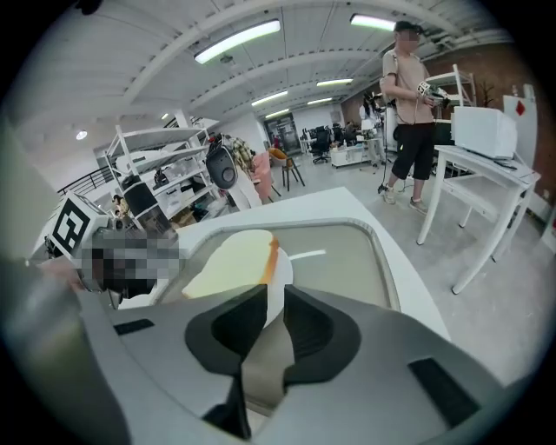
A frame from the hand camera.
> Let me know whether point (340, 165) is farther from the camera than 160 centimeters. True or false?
true
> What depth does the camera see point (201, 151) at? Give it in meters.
2.660 meters.
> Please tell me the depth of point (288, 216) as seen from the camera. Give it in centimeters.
About 29.6 centimeters from the camera.
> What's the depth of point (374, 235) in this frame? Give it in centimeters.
Depth: 17.0 centimeters.
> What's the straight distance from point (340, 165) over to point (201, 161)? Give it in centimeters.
About 319.2 centimeters, straight-line.
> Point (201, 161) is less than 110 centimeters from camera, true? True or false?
false
